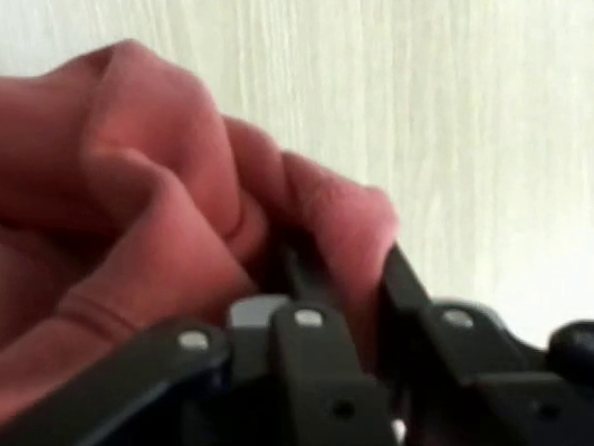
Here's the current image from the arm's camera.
Input: Which is nearer in depth, point (x=373, y=40) or point (x=322, y=397)?
(A) point (x=373, y=40)
(B) point (x=322, y=397)
Output: B
Input: How far into the scene is point (x=381, y=284), counting from the camera?
(A) 300 millimeters
(B) 149 millimeters
Output: B
Input: Guess how far point (x=208, y=440) is from the lens.
(A) 254 millimeters
(B) 122 millimeters
(C) 527 millimeters
Output: B
Input: what depth is point (x=450, y=223) at
(A) 1068 millimeters
(B) 1562 millimeters
(C) 499 millimeters
(D) 730 millimeters
Output: D
